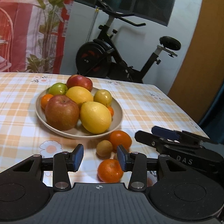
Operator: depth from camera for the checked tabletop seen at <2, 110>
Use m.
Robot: About 0.236 meters
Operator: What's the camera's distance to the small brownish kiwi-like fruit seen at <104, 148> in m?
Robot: About 0.207 meters
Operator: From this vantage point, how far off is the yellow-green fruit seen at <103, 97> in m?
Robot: About 0.301 meters
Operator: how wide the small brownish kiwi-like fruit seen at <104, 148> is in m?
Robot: About 0.027 meters
